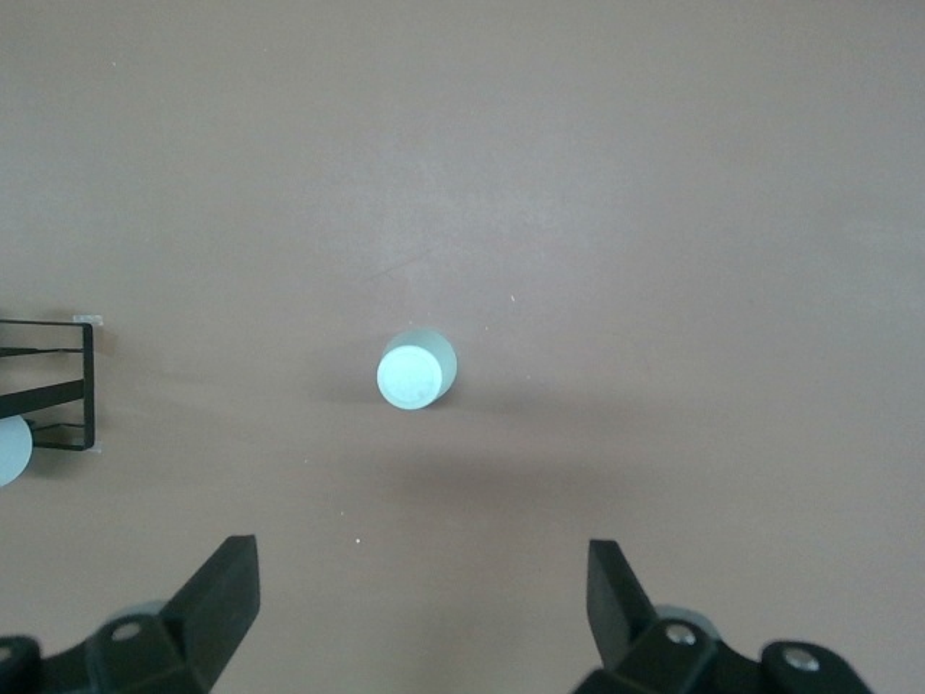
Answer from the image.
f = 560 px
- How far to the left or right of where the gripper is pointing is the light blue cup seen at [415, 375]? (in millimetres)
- Left 30 mm
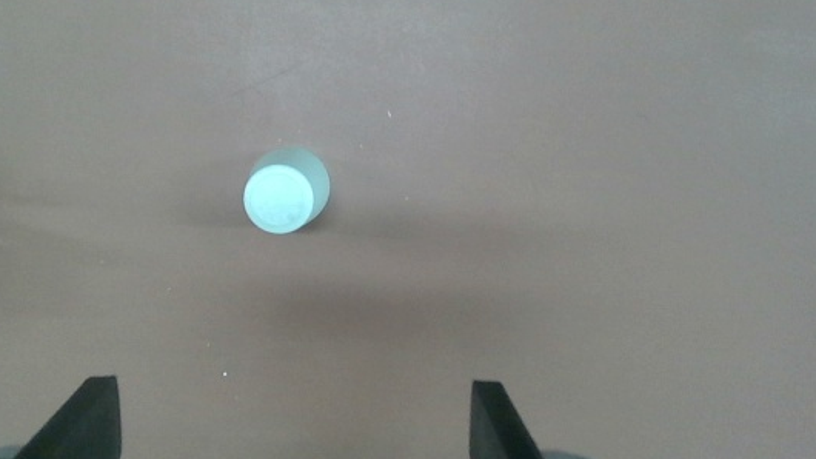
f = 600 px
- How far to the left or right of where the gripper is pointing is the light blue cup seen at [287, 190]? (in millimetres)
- Left 29 mm
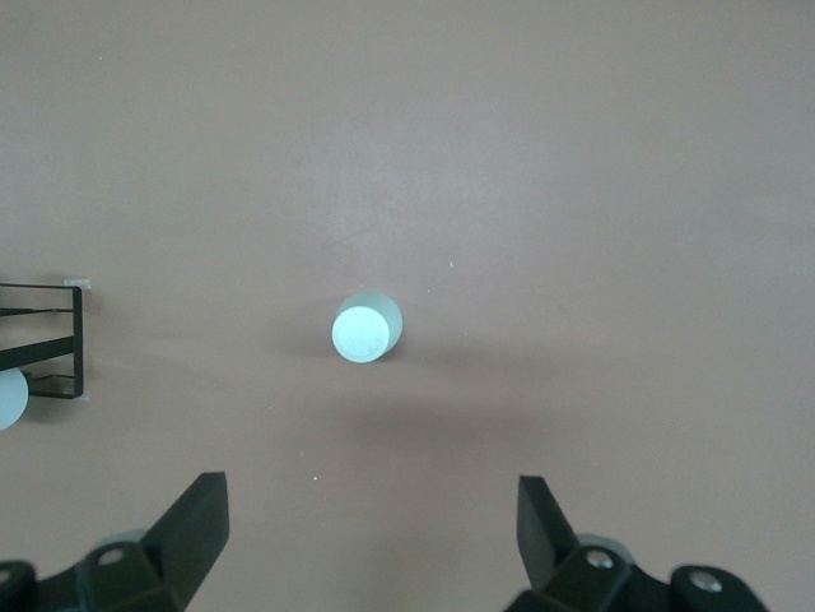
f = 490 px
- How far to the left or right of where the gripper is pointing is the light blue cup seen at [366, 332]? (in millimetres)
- Left 30 mm
